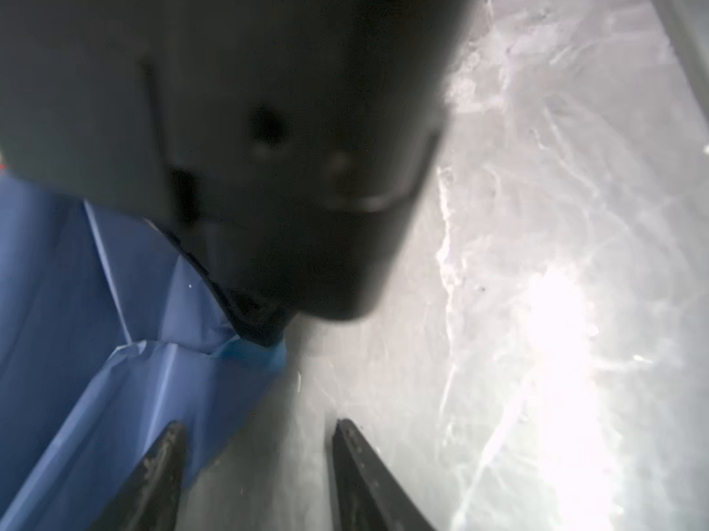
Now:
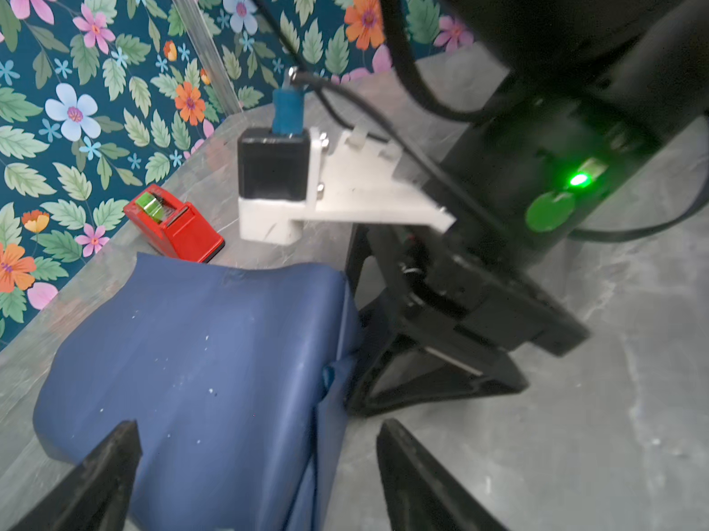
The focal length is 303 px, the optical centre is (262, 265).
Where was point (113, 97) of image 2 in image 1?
out of view
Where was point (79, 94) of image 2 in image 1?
out of view
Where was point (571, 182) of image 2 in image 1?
out of view
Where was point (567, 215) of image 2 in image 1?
moved
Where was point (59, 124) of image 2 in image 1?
out of view
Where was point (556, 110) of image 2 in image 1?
moved
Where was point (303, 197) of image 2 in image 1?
moved
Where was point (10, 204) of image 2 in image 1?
out of view
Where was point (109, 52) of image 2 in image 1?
out of view
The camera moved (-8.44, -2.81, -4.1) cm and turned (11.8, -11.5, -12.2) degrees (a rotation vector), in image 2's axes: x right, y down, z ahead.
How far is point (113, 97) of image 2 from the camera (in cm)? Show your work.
In image 1: out of view, so can't triangulate
Depth ≈ 59.3 cm
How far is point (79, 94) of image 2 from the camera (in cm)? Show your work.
In image 1: out of view, so can't triangulate
Depth ≈ 55.0 cm
